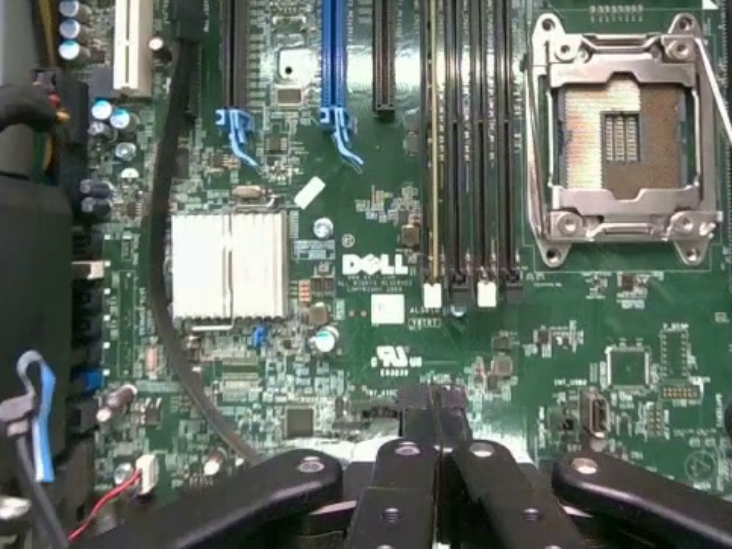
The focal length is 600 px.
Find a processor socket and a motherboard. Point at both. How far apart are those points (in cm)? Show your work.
Processor socket: pixel (619, 150), depth ~ 24.1 cm
Motherboard: pixel (491, 158), depth ~ 24.1 cm
Difference in the image plane ~ 5.2 cm
Depth difference = 24.1 - 24.1 = 0.0 cm
Straight-line distance = sqrt(difference in the image plane**2 + depth difference**2) = sqrt(5.2**2 + 0.0**2) = 5.2 cm
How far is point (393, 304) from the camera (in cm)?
24.1
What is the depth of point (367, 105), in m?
0.246
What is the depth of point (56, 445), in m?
0.214
